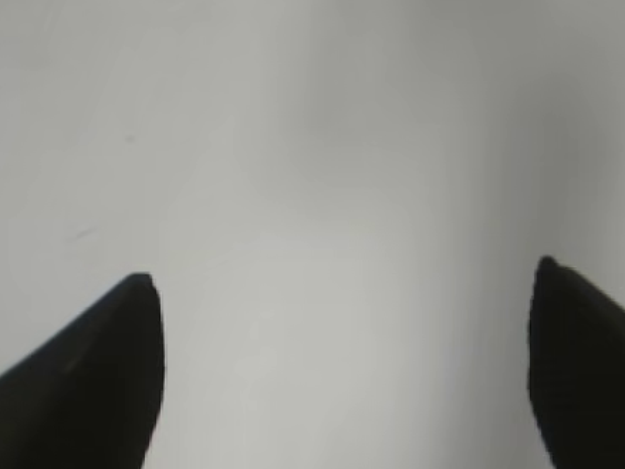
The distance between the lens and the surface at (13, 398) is 0.085 meters.
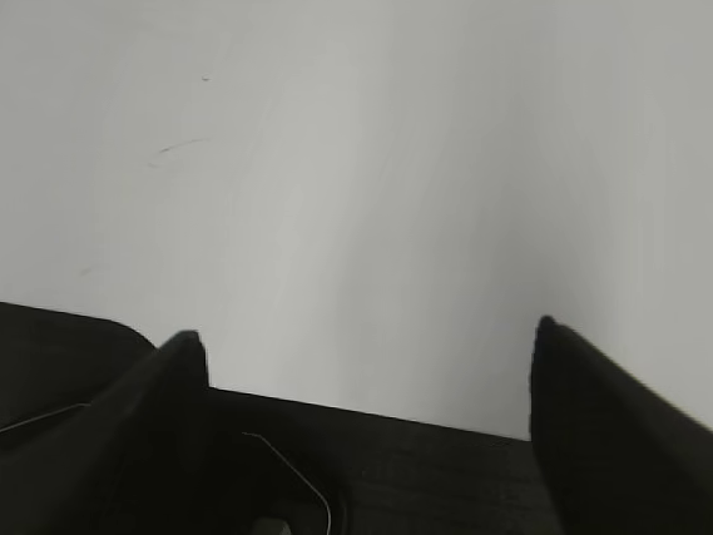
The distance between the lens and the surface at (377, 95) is 0.335 meters.
